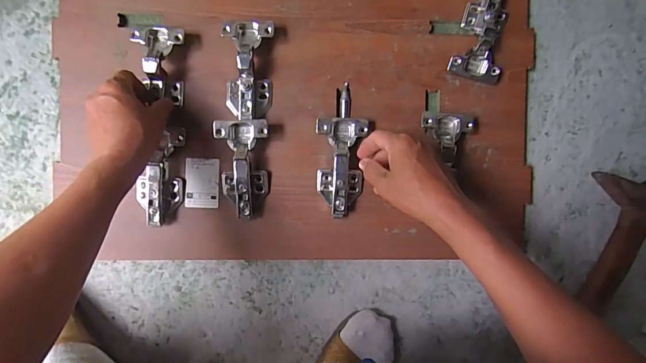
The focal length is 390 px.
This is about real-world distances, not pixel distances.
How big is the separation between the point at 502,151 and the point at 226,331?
0.411m

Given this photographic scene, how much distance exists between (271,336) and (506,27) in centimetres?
47.9

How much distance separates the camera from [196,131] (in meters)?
0.469

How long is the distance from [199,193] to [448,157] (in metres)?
0.296

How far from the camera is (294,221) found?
18.74 inches

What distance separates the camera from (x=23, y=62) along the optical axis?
46.5cm

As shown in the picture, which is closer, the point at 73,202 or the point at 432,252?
the point at 73,202

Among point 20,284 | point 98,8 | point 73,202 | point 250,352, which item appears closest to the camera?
point 20,284

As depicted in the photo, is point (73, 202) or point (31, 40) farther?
point (31, 40)

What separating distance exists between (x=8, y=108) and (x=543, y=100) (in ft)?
2.162

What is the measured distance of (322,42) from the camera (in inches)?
18.34

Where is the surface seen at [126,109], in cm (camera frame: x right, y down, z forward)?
(-18.5, -6.8, 36.8)

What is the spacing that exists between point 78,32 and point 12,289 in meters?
0.329

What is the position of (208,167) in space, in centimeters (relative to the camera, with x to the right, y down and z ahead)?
(-13.8, -1.7, 46.9)

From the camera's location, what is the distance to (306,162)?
470 mm

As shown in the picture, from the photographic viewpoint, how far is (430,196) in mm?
344

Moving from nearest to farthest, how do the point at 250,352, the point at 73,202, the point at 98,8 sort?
the point at 73,202
the point at 98,8
the point at 250,352

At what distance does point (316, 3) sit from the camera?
0.459 m

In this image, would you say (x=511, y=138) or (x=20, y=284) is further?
(x=511, y=138)

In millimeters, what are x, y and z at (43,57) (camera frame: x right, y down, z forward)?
(-335, -148, 466)

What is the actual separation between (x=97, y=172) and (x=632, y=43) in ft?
2.031

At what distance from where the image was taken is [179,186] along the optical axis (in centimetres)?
46.5

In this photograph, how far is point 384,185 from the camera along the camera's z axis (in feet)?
1.243
